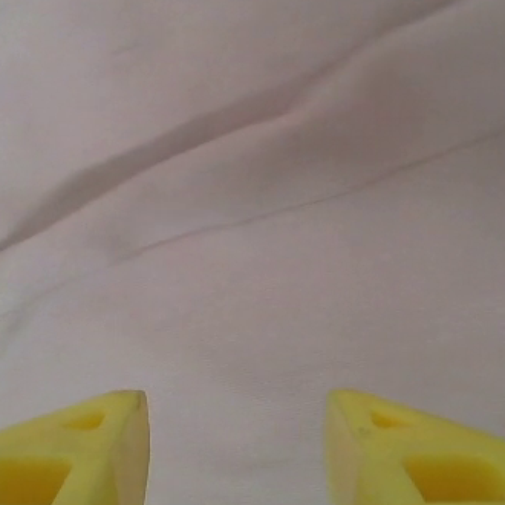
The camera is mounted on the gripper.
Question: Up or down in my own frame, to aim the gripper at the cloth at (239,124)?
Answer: up

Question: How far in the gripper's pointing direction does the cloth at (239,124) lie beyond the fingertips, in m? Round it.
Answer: 0.08 m

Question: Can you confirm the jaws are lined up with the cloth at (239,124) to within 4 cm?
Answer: yes

